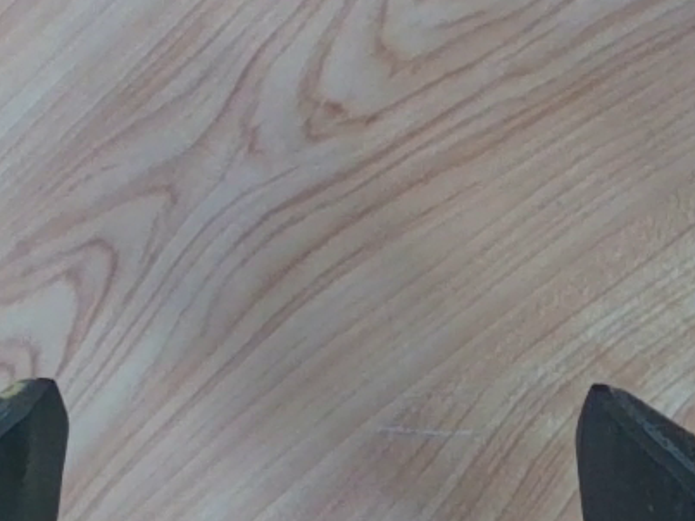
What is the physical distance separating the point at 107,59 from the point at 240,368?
0.226 feet

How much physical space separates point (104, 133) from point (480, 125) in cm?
7.8

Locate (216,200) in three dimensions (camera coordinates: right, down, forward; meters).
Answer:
(-0.027, -0.012, 0.227)

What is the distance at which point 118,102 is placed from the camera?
0.230 metres

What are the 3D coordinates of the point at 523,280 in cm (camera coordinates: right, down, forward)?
(3.3, 0.4, 21.3)

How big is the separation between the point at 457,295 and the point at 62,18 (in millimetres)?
100

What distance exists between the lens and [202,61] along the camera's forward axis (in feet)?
0.738

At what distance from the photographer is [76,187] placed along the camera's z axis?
234 mm

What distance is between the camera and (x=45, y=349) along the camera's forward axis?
0.239 meters

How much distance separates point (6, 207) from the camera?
0.782 ft

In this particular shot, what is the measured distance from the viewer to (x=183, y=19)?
22.5cm

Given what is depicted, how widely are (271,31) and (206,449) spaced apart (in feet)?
0.282

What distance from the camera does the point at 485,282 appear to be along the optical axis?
0.705 ft

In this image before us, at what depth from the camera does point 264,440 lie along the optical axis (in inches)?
9.00

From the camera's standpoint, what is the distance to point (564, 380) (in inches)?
8.38

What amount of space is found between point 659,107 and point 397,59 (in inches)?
1.95

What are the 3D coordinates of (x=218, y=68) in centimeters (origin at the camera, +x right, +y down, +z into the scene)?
(-2.6, -3.8, 22.4)

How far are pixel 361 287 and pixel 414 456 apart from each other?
35 millimetres
